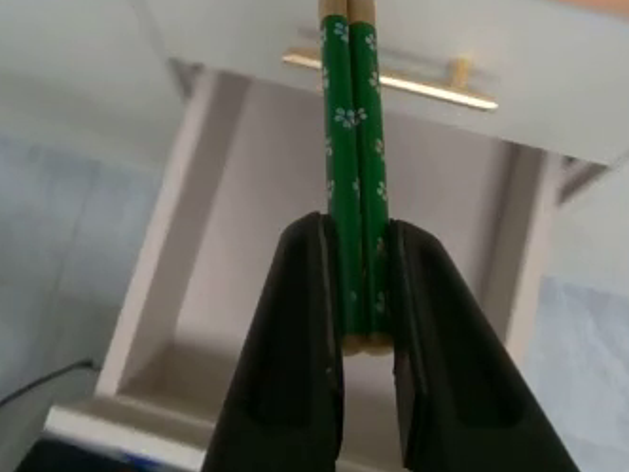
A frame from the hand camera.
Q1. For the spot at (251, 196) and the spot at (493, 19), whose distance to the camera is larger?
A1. The spot at (251, 196)

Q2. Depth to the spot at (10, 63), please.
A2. Around 26.8 inches

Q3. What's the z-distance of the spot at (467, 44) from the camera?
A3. Around 17.1 inches

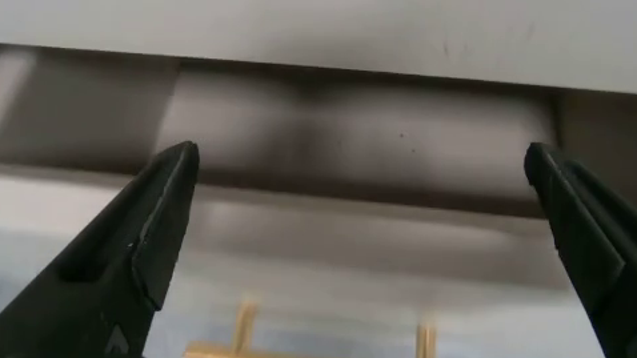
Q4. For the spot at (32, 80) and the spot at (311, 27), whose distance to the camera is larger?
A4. The spot at (32, 80)

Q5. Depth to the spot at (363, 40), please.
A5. Around 6.2 inches

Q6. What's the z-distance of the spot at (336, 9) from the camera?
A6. Around 5.8 inches

